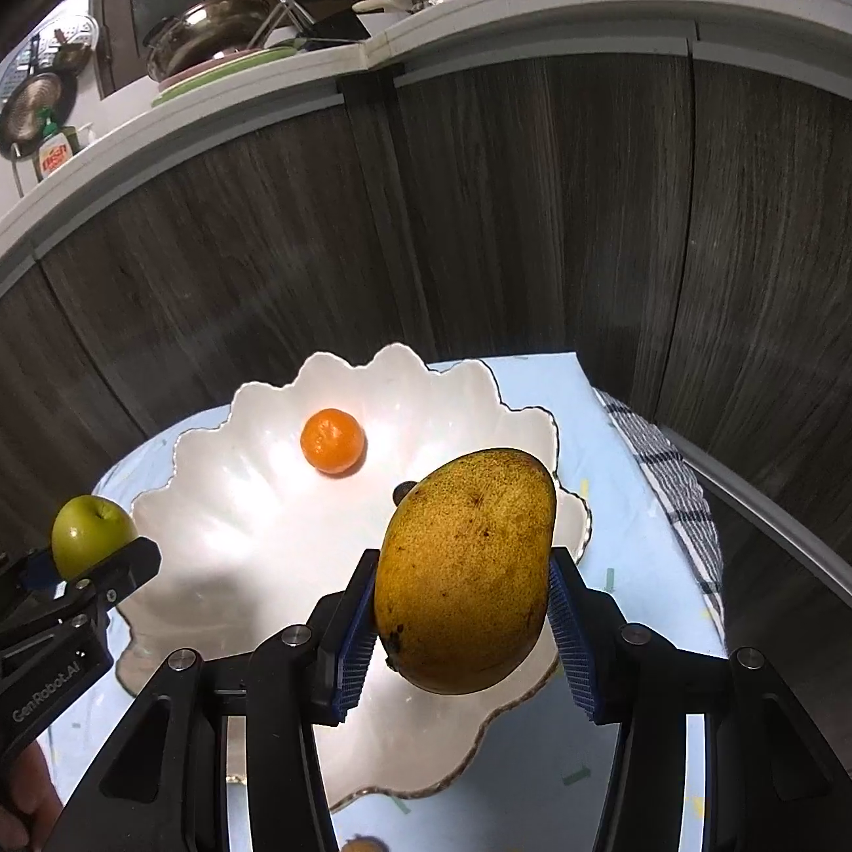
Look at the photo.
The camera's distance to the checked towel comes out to 0.25 metres.
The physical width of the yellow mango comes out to 0.05 metres.
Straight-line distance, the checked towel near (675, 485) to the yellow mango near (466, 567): 0.21 metres.
